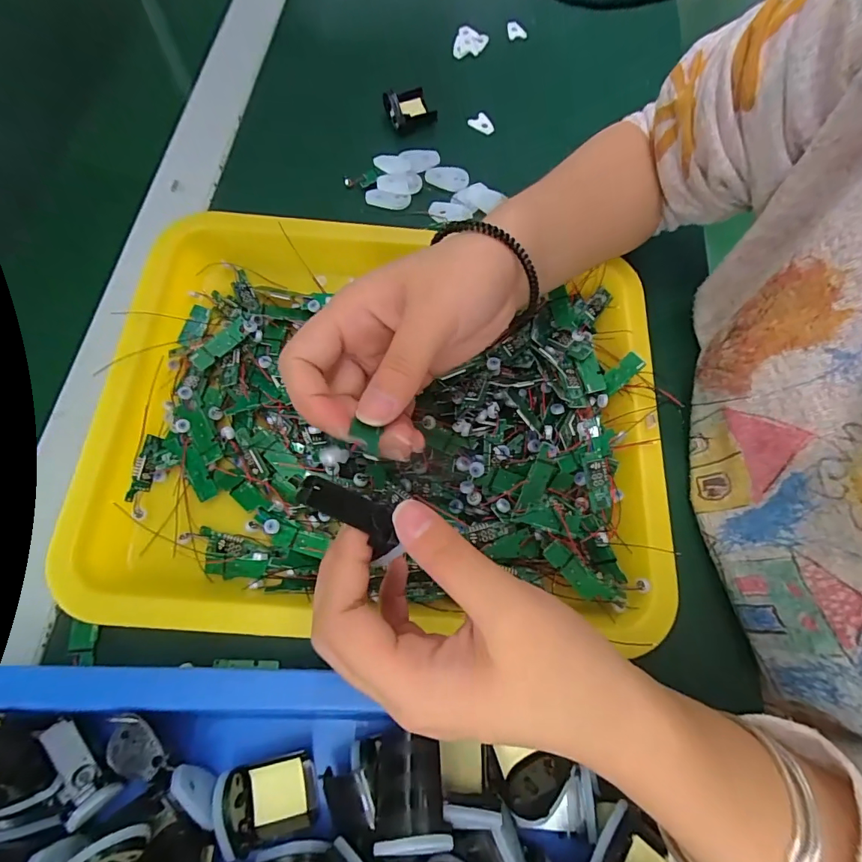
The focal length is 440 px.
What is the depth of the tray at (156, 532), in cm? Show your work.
Endpoints: (47, 548), (673, 544)
Real size ~ 38.7 cm
Apparent size = sqrt((673 - 47)**2 + (548 - 544)**2) = 626 px
Depth = focal length * real size / apparent size = 440 * 38.7 / 626 = 27.2 cm
